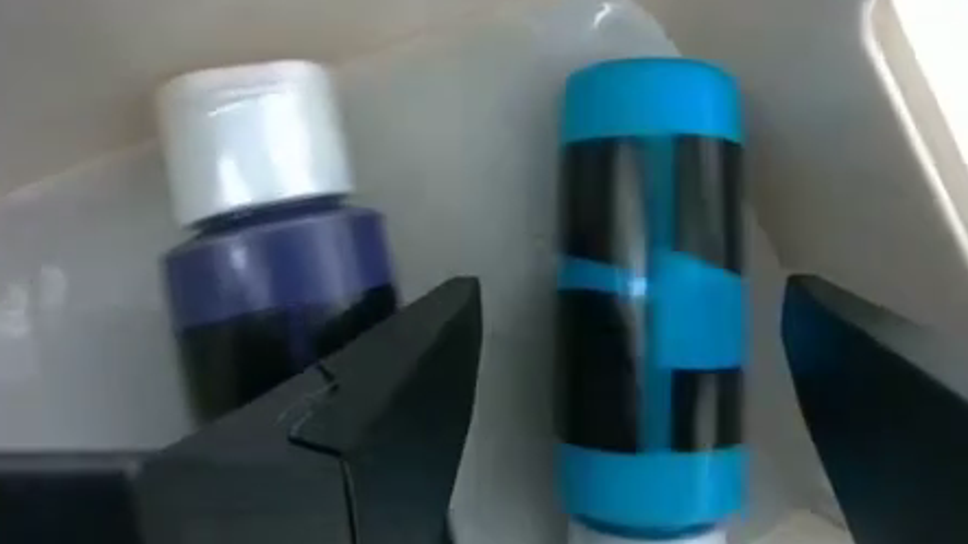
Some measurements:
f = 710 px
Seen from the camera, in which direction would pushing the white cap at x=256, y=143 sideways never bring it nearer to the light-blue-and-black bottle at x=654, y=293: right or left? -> left
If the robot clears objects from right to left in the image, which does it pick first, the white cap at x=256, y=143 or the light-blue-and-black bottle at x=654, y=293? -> the light-blue-and-black bottle
